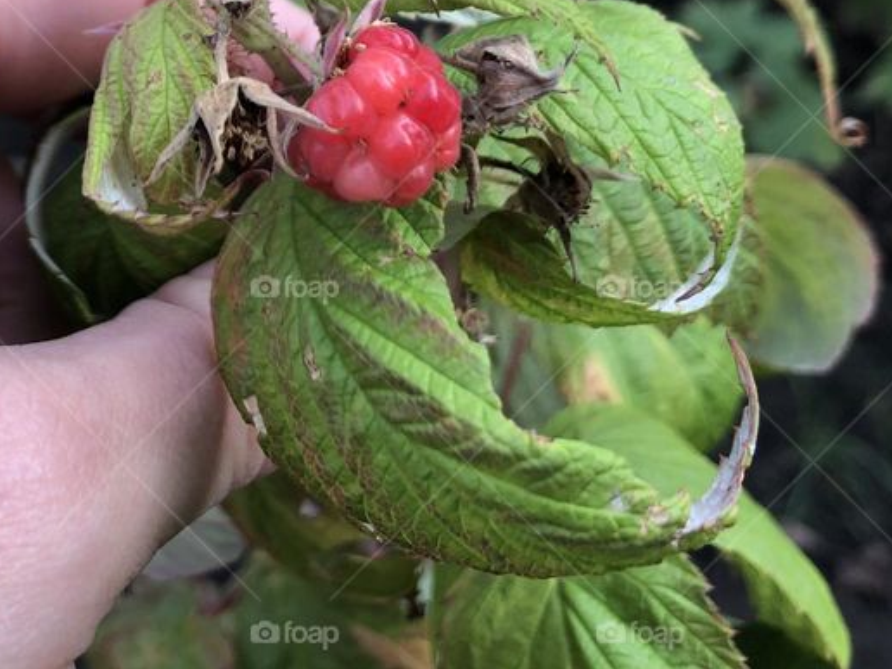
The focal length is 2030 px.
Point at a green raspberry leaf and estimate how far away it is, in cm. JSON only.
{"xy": [412, 400], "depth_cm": 18.3}
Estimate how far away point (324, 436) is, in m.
0.188
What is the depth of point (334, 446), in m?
0.188
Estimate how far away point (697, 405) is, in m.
0.257
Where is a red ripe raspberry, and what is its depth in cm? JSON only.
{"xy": [381, 121], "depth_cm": 18.1}
